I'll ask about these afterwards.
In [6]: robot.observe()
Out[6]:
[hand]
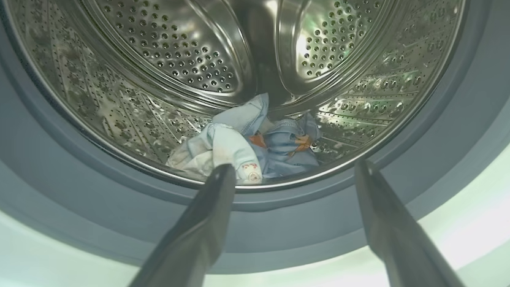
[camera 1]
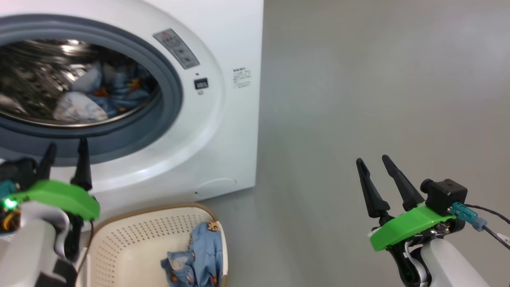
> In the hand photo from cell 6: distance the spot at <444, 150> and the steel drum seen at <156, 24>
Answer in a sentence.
I'd say 44.2 cm.
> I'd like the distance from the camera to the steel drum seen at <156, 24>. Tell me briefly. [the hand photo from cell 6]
Depth: 47.9 cm.
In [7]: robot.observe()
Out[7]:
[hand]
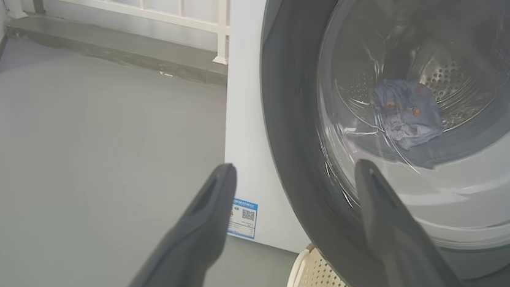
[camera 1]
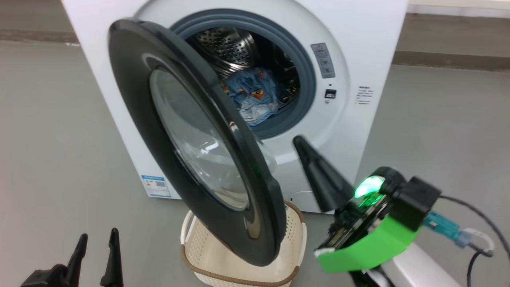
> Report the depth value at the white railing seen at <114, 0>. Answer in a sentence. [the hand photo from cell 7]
It's about 145.0 cm away.
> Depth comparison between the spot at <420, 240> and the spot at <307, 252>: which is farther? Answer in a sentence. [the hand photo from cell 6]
It's the spot at <307, 252>.
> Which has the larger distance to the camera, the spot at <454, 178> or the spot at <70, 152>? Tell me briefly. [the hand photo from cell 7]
Looks like the spot at <70, 152>.
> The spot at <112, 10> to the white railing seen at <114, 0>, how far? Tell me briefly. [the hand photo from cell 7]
4.5 cm or so.
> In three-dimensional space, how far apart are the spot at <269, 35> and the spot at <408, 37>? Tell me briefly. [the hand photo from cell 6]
Looks like 21.2 cm.
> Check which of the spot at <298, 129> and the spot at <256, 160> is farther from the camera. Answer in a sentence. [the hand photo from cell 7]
That's the spot at <256, 160>.
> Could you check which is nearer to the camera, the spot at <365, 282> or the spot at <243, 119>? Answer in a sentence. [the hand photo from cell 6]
The spot at <365, 282> is in front.
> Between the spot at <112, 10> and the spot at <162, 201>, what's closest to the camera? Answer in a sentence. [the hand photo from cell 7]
The spot at <162, 201> is nearer.
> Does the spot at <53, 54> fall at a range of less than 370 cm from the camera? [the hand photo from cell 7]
Yes
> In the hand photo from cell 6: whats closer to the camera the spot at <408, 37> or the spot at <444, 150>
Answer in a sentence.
I'd say the spot at <444, 150>.
